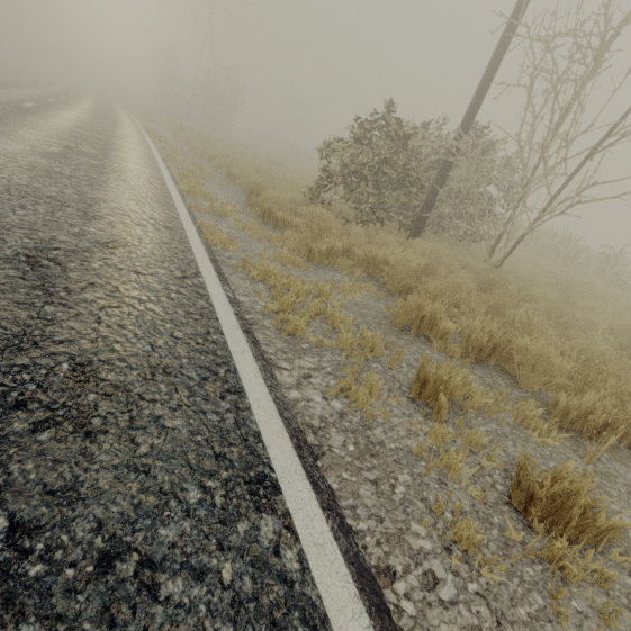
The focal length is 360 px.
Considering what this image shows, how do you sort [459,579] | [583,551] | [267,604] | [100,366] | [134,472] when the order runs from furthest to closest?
[583,551], [100,366], [459,579], [134,472], [267,604]

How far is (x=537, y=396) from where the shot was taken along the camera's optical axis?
393 cm

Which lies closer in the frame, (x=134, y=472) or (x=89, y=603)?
(x=89, y=603)

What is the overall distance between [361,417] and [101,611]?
6.07 ft

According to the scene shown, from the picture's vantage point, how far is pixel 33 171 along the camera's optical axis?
479 cm

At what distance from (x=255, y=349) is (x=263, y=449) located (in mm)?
1041

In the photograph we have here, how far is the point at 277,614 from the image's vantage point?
1.27 metres

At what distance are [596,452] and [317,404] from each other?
2.34 m

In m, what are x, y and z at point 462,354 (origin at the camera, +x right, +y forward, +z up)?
(1.72, 4.28, -0.45)

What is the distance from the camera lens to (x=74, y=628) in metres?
1.04

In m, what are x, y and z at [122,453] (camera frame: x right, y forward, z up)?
(-0.85, 1.57, -0.61)

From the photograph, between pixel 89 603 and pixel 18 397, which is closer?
pixel 89 603

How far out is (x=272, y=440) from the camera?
1.98 metres

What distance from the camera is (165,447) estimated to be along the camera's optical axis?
1687mm

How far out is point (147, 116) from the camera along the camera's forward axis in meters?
30.2

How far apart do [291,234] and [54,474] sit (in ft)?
18.1

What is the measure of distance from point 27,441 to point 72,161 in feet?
21.0

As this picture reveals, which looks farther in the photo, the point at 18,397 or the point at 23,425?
the point at 18,397

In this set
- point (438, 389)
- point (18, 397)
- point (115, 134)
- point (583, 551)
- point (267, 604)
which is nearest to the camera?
point (267, 604)

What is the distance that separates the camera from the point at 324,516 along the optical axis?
1690 millimetres

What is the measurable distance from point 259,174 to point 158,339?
30.2 ft

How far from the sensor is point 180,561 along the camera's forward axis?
4.24ft

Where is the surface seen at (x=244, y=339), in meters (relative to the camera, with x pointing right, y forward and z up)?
(-0.56, 2.84, -0.18)
